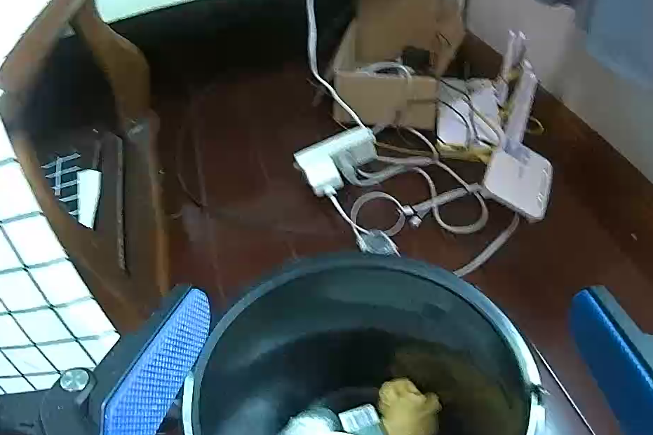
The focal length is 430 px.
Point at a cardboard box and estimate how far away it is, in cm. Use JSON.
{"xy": [384, 80], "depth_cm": 78.9}
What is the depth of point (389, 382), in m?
0.438
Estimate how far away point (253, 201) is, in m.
0.700
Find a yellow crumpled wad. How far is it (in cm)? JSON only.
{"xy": [412, 415], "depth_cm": 39.7}
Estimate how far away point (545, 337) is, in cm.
53.3
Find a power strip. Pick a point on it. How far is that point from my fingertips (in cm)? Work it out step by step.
Where the fingertips would meet: pixel (391, 282), depth ≈ 12.9 cm
Power strip: pixel (334, 157), depth ≈ 71.1 cm
Ahead = object depth - fingertip depth = 71.1 - 12.9 = 58.2 cm
Right of the fingertips ≈ -8.9 cm
Down from the fingertips ≈ -4.6 cm
Distance = sqrt(ahead^2 + right^2 + down^2) = sqrt(58.2^2 + (-8.9)^2 + (-4.6)^2) = 59.1 cm
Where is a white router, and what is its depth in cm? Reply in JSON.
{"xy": [515, 171], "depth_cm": 71.3}
